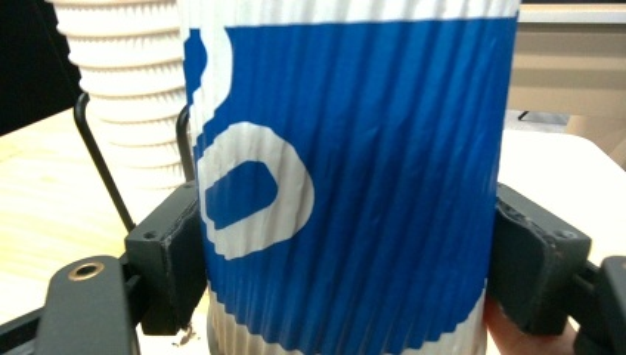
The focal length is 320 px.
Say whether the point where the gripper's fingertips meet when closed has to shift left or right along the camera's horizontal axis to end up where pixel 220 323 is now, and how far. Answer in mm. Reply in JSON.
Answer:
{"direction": "left", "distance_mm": 29}

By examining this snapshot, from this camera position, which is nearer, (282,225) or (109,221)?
(282,225)

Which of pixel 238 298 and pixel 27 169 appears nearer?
pixel 238 298

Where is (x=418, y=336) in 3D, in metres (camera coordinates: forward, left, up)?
(0.060, -0.020, -0.030)

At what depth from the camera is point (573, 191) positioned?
326 millimetres

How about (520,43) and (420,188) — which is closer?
(420,188)

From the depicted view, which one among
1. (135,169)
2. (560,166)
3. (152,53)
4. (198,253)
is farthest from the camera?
(560,166)

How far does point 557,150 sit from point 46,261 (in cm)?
55.2

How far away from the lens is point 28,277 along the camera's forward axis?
0.797 feet

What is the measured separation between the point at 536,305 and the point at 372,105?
0.188 ft

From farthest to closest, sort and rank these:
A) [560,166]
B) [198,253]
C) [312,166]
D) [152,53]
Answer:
[560,166] > [152,53] > [198,253] > [312,166]

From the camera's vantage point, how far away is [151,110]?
18.4cm

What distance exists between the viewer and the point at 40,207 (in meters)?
0.316

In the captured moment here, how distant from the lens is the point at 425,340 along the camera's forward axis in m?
0.061

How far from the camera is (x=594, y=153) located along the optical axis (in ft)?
1.287

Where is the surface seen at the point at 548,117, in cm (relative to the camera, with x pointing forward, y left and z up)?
(215.2, -159.8, 40.2)

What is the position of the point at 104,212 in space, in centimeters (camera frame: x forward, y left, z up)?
(30.9, 20.1, -3.4)

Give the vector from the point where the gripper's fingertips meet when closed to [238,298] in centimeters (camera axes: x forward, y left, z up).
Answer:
(-5.0, 2.3, -1.7)

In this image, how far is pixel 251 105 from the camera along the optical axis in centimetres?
4.8

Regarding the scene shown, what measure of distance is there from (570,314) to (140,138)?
0.676ft

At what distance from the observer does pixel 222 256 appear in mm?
62

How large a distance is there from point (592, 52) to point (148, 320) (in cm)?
170.9

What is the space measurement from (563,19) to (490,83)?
1.572 m

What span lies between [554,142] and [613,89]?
1296 millimetres

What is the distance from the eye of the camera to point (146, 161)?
199 millimetres

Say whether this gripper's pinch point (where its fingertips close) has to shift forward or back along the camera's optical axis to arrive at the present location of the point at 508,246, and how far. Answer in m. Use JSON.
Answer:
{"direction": "back", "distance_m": 0.040}

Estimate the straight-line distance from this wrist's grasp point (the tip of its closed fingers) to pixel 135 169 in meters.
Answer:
0.153
